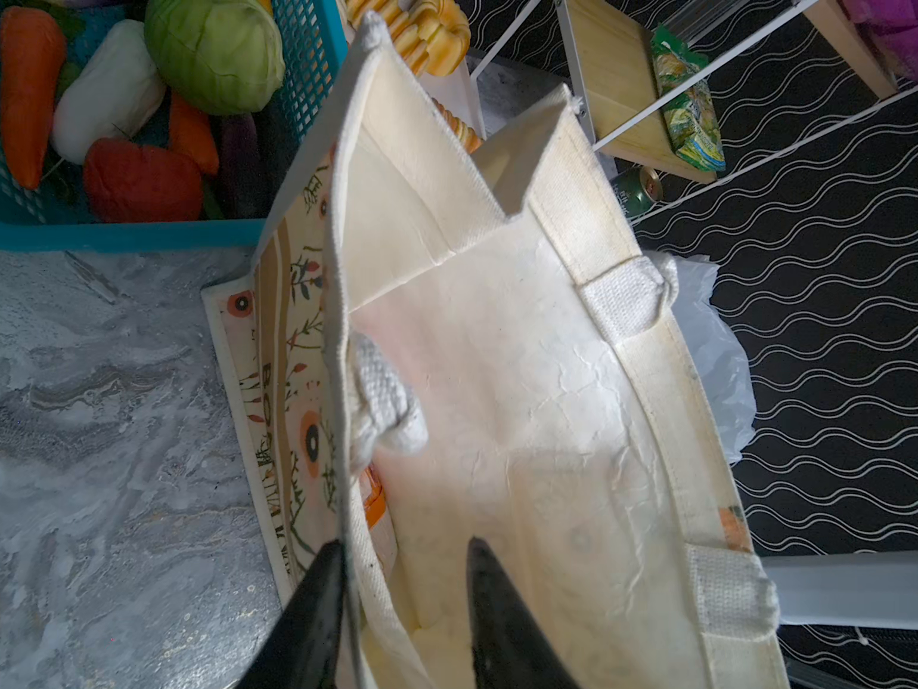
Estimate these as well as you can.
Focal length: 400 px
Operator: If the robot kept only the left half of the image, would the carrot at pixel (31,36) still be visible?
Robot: Yes
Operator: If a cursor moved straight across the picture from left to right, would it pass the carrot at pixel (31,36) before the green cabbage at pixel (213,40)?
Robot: Yes
